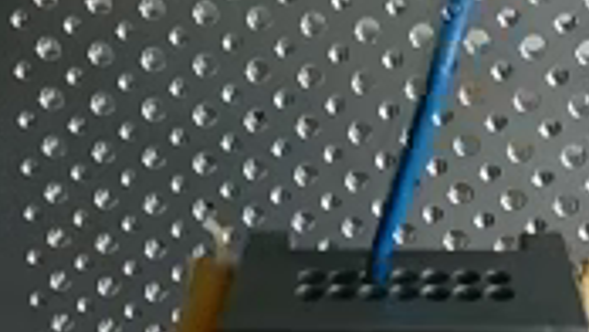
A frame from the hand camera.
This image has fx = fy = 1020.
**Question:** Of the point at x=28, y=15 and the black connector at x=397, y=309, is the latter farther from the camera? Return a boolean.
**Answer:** False

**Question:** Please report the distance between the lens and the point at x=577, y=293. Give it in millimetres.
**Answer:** I'd estimate 118 millimetres.

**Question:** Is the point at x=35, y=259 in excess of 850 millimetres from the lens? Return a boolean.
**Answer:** False

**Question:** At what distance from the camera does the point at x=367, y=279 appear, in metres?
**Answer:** Approximately 0.123 metres.

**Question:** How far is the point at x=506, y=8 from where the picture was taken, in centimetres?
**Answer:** Somewhere near 35.5 centimetres.

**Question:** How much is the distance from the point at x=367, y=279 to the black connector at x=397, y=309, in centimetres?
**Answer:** approx 0.7 centimetres

